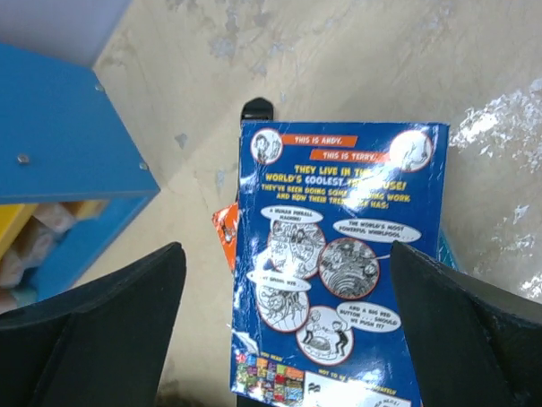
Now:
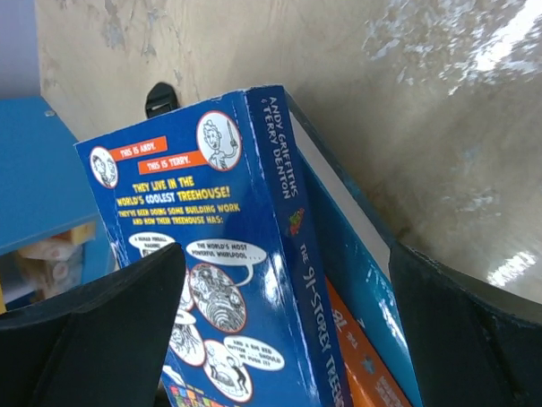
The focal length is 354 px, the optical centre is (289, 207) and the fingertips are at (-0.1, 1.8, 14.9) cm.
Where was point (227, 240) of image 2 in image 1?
[386, 222]
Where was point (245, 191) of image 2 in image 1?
[420, 188]
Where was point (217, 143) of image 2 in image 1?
[409, 152]
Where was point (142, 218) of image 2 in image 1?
[291, 194]
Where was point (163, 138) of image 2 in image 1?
[354, 137]
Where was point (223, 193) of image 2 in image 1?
[399, 186]
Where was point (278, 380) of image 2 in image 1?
[386, 341]
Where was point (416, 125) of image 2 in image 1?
[487, 183]
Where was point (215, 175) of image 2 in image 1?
[396, 173]
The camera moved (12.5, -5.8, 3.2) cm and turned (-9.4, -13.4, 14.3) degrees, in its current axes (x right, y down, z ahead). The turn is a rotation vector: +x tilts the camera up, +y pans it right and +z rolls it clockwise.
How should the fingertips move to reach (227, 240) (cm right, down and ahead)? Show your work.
Match in image 1: (386, 222)
Lens distortion: small
With the camera's turn undone = (386, 222) rotated by (9.4, 13.4, -14.3) degrees = (477, 124)
Parallax in x = 477 - 227 = 250 px
Pixels from centre = 477 - 289 = 188 px
Depth = (focal length * move right - pixels from centre * move ahead) / parallax = (354 * 12.5 - 188 * 3.2) / 250 = (4425 - 601.6) / 250 = 3823.4 / 250 = 15.3 cm
Right of the camera = (x - centre x) * depth / focal length = (227 - 289) * 15.3 / 354 = -2.7 cm
Down from the camera = (y - centre y) * depth / focal length = (240 - 207) * 15.3 / 354 = 1.4 cm
Offset = (right, down, depth) - fingertips = (-2.7, 1.4, 15.3) - (-0.1, 1.8, 14.9) = (-2.6, -0.4, 0.4) cm
Would closing now pinch that exact spot? maybe
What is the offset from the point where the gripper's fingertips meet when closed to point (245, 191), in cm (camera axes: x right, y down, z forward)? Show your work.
Match in image 1: (420, 188)
Lens distortion: small
With the camera's turn undone = (420, 188) rotated by (9.4, 13.4, -14.3) degrees = (512, 74)
Parallax in x = 512 - 245 = 267 px
Pixels from centre = 512 - 289 = 223 px
Depth = (focal length * move right - pixels from centre * move ahead) / parallax = (354 * 12.5 - 223 * 3.2) / 267 = (4425 - 713.6) / 267 = 3711.4 / 267 = 13.9 cm
Right of the camera = (x - centre x) * depth / focal length = (245 - 289) * 13.9 / 354 = -1.7 cm
Down from the camera = (y - centre y) * depth / focal length = (191 - 207) * 13.9 / 354 = -0.6 cm
Offset = (right, down, depth) - fingertips = (-1.7, -0.6, 13.9) - (-0.1, 1.8, 14.9) = (-1.6, -2.4, -1.0) cm
Would closing now pinch that exact spot? no
